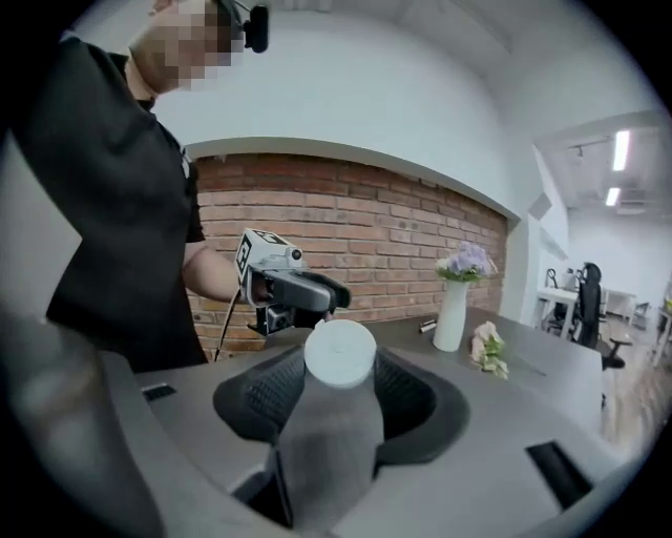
Camera-to-round white tape measure at (339, 353) range? Measure in m. Leave out the unit.
0.100
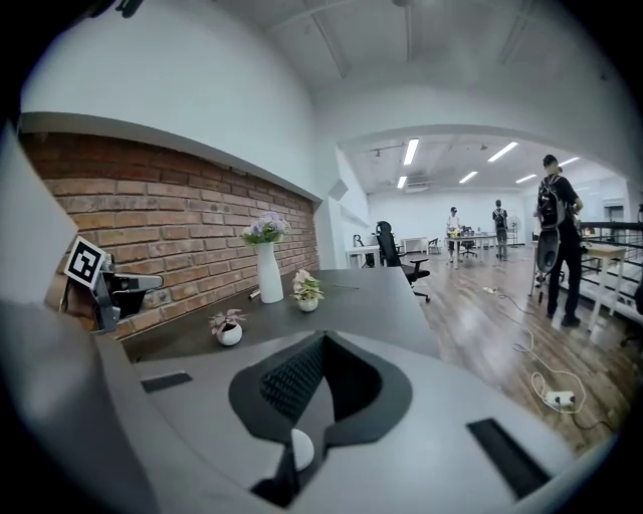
Camera-to-point (256, 153) range? Measure in m. Leave out the unit.
0.701
